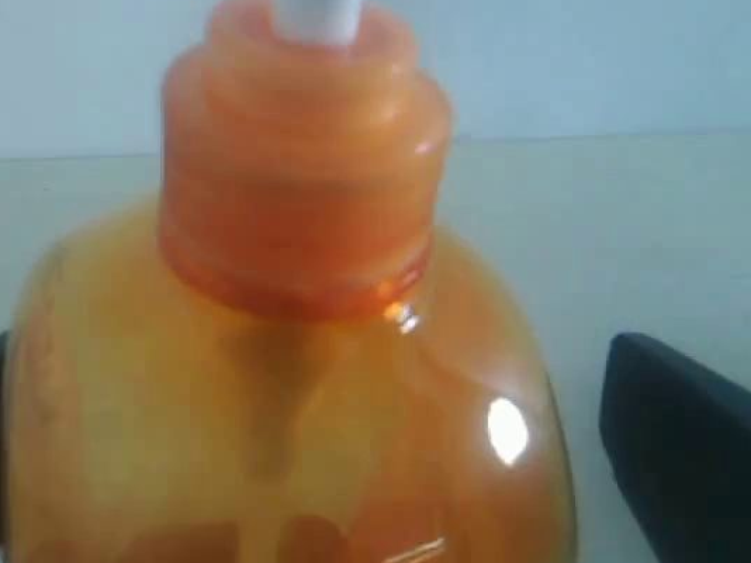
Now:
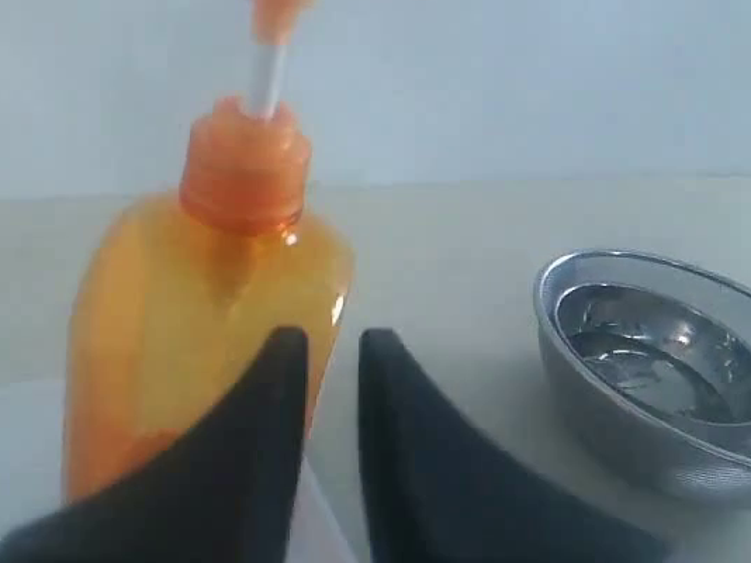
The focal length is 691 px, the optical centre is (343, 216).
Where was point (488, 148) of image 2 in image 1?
[708, 87]
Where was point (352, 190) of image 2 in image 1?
[512, 143]
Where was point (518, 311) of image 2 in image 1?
[746, 331]
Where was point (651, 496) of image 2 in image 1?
out of view
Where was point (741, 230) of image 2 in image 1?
out of view
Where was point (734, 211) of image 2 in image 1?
out of view
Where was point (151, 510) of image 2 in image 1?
on the gripper
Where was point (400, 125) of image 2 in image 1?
[582, 58]
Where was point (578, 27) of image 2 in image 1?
out of view
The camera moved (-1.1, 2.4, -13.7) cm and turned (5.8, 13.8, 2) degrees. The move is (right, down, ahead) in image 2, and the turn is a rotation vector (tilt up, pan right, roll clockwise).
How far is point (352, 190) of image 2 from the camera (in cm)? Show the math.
In image 1: (512, 143)
Lens distortion: small
Without the rotation = (512, 143) rotated by (-5.8, -13.8, -2) degrees = (340, 212)
Shift in y = 212 - 190 = 22 px
Pixels from centre = 212 - 216 = -4 px
Depth = (focal length × move down - pixels from centre × move ahead) / shift = (691 × 2.4 - (-4) × (-13.7)) / 22 = (1658.4 - 54.8) / 22 = 1603.6 / 22 = 72.9 cm
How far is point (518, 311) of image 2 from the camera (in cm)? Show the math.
In image 1: (746, 331)
Lens distortion: small
Without the rotation = (746, 331) rotated by (-5.8, -13.8, -2) degrees = (557, 379)
Shift in y = 379 - 311 = 68 px
Pixels from centre = 379 - 216 = 163 px
Depth = (focal length × move down - pixels from centre × move ahead) / shift = (691 × 2.4 - 163 × (-13.7)) / 68 = (1658.4 - (-2233.1)) / 68 = 3891.5 / 68 = 57.2 cm
